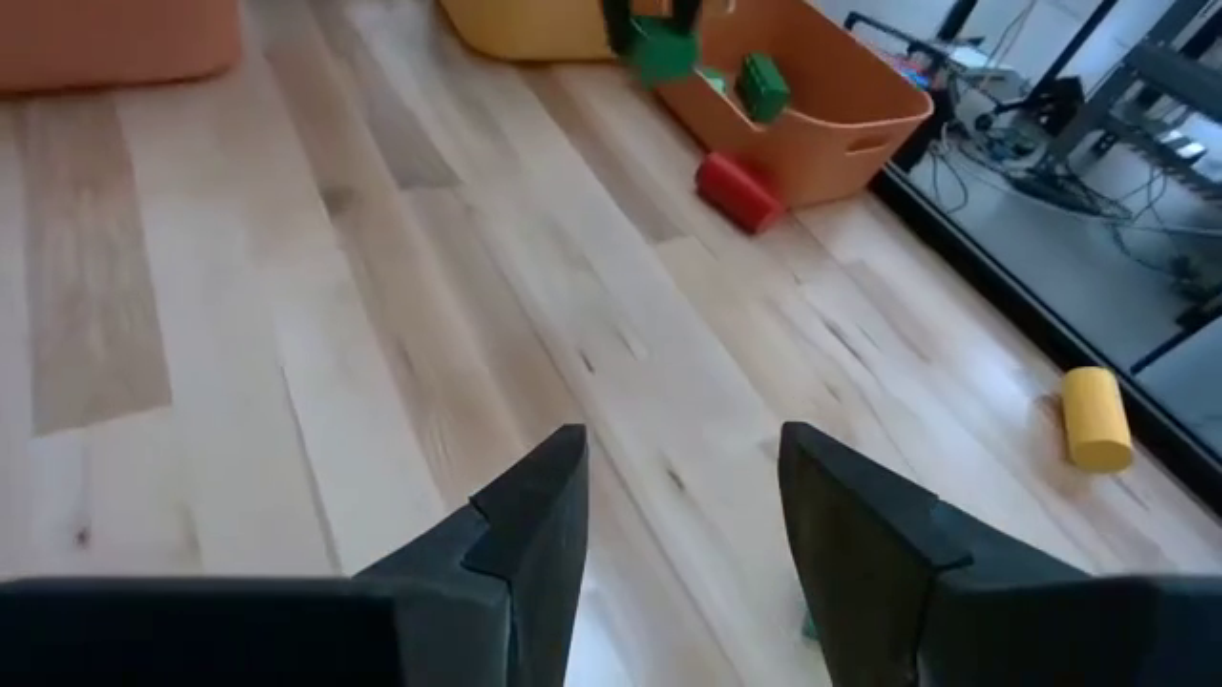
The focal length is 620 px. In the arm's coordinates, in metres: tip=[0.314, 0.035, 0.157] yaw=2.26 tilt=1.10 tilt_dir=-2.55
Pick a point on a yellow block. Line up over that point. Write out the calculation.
Yellow block: at (1096, 422)
Where the gripper would land: (569, 685)
Offset right in the picture ≈ 0.295 m
Offset up in the picture ≈ 0.146 m
Picture right, in the arm's axes = (cos(yaw), sin(yaw)) = (cos(2.26), sin(2.26)) = (-0.636, 0.772)
Picture up, in the arm's axes = (-sin(yaw), cos(yaw)) = (-0.772, -0.636)
Move = offset right * picture right + offset up * picture up = 0.295 * (-0.636, 0.772) + 0.146 * (-0.772, -0.636) = (-0.300, 0.135) m
Goal = tip + move = (0.314, 0.035) + (-0.300, 0.135) = (0.014, 0.170) m
Length of the move = sqrt((-0.300)^2 + 0.135^2) = 0.329 m
Lined up before moving (within 0.02 m)? 0.329 >= 0.02, so no
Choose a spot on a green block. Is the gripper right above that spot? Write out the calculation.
Green block: at (663, 54)
Where the gripper would land: (569, 685)
Offset right in the picture ≈ 0.015 m
Offset up in the picture ≈ 0.247 m
Picture right, in the arm's axes = (cos(yaw), sin(yaw)) = (cos(2.26), sin(2.26)) = (-0.636, 0.772)
Picture up, in the arm's axes = (-sin(yaw), cos(yaw)) = (-0.772, -0.636)
Move = offset right * picture right + offset up * picture up = 0.015 * (-0.636, 0.772) + 0.247 * (-0.772, -0.636) = (-0.200, -0.146) m
Goal = tip + move = (0.314, 0.035) + (-0.200, -0.146) = (0.114, -0.111) m
Length of the move = sqrt((-0.200)^2 + (-0.146)^2) = 0.248 m
Lined up (within 0.02 m)? 0.248 >= 0.02, so no
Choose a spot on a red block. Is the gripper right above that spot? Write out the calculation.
Red block: at (732, 189)
Where the gripper would land: (569, 685)
Offset right in the picture ≈ 0.090 m
Offset up in the picture ≈ 0.306 m
Picture right, in the arm's axes = (cos(yaw), sin(yaw)) = (cos(2.26), sin(2.26)) = (-0.636, 0.772)
Picture up, in the arm's axes = (-sin(yaw), cos(yaw)) = (-0.772, -0.636)
Move = offset right * picture right + offset up * picture up = 0.090 * (-0.636, 0.772) + 0.306 * (-0.772, -0.636) = (-0.293, -0.125) m
Goal = tip + move = (0.314, 0.035) + (-0.293, -0.125) = (0.021, -0.090) m
Length of the move = sqrt((-0.293)^2 + (-0.125)^2) = 0.319 m
Lined up (within 0.02 m)? 0.319 >= 0.02, so no
